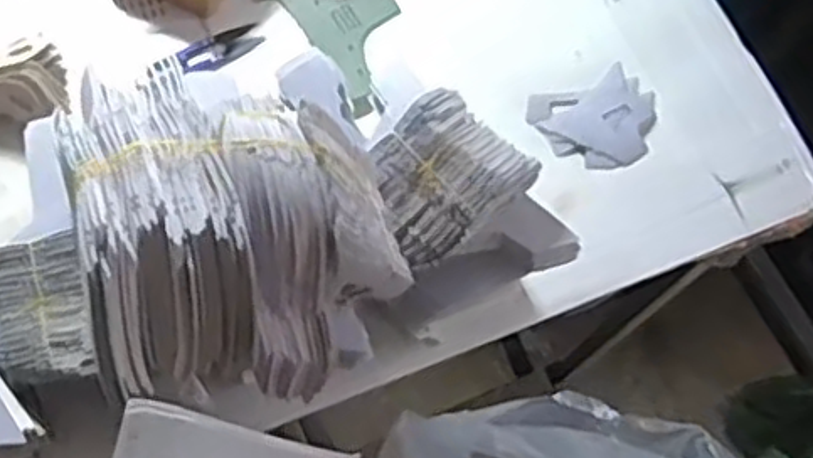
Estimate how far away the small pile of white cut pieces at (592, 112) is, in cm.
73.1
